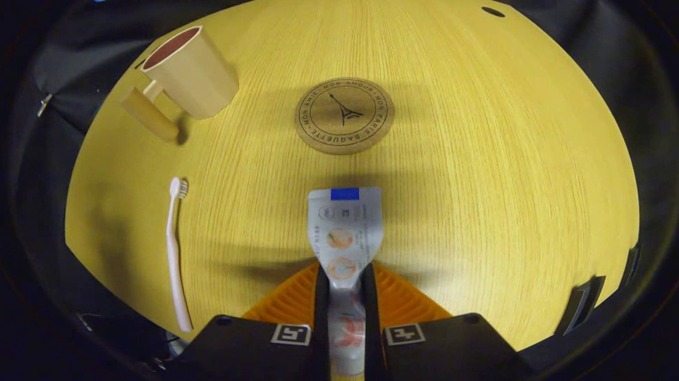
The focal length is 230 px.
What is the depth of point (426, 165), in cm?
18.0
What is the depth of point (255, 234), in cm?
17.6
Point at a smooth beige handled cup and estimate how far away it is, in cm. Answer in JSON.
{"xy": [187, 69], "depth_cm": 16.4}
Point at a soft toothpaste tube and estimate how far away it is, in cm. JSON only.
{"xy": [344, 208], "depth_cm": 13.4}
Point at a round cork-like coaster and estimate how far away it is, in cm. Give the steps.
Location: (344, 111)
Edges: (296, 116), (393, 116)
Apparent size = 393 − 296 = 97 px
Actual size ≈ 9.4 cm
Depth = focal length × actual size ÷ apparent size = 230 × 9.4 ÷ 97 = 22.3 cm
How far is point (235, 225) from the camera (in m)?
0.181
